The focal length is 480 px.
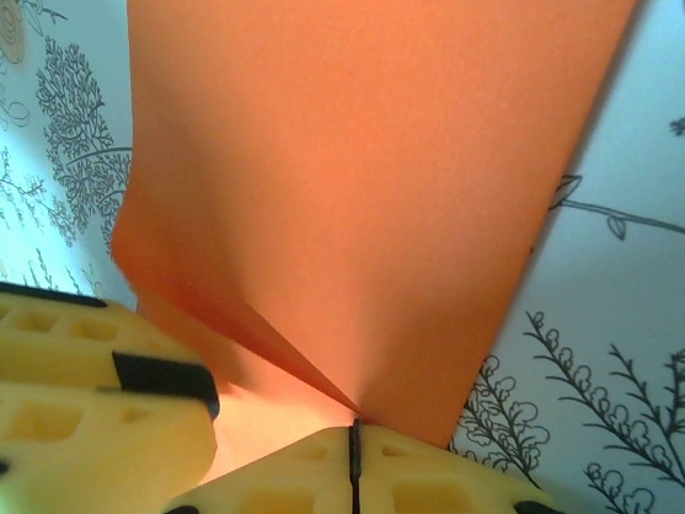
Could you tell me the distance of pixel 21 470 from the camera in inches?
2.75

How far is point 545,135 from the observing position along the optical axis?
5.6 centimetres

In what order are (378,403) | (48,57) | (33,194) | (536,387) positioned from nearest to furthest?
(536,387) < (378,403) < (48,57) < (33,194)

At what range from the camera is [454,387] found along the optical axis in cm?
7.4

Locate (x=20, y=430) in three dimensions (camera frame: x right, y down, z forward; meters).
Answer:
(-0.053, 0.029, 0.079)

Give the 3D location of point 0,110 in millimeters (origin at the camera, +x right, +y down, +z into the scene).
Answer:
(-127, -55, 179)

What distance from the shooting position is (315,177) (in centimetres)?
8.1

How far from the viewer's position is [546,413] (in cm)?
6.5

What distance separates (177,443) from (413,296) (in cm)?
5.5

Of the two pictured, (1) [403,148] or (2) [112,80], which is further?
(2) [112,80]

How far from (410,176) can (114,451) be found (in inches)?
2.61

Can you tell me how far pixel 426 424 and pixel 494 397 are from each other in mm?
15

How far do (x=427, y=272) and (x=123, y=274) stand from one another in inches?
4.25

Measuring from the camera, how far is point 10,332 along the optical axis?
102 millimetres

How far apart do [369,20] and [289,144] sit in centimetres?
2.5

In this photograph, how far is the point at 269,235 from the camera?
9.3cm

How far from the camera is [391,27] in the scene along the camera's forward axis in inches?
2.55

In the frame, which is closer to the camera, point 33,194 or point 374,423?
point 374,423

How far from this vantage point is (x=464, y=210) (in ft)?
0.213

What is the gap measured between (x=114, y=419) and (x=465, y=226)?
0.228 ft

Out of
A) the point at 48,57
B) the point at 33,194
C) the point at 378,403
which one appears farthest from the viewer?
the point at 33,194

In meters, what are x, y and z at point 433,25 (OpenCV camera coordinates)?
(0.011, -0.029, 0.061)
